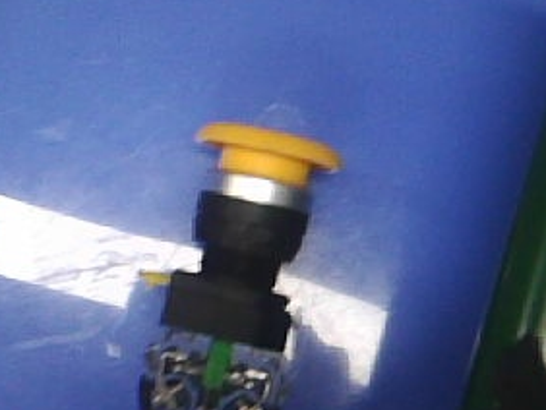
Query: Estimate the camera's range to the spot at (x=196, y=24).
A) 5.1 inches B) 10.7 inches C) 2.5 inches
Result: B
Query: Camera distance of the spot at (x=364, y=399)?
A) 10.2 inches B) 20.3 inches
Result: A
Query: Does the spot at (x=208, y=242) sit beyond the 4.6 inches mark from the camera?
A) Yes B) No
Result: A
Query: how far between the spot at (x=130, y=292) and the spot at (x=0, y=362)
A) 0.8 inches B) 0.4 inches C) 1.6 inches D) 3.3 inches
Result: C
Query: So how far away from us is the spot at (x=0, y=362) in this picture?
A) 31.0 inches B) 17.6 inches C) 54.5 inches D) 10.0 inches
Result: D
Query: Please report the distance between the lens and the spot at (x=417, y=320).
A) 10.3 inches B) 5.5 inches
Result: A
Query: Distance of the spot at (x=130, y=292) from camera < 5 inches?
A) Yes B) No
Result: B
